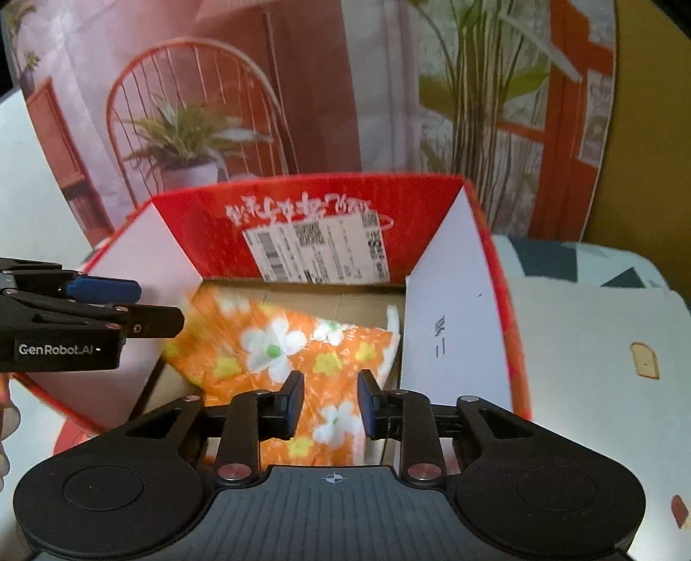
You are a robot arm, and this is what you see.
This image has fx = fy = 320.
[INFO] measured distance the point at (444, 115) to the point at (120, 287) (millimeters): 450
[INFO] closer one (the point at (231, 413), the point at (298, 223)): point at (231, 413)
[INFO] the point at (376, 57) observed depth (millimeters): 347
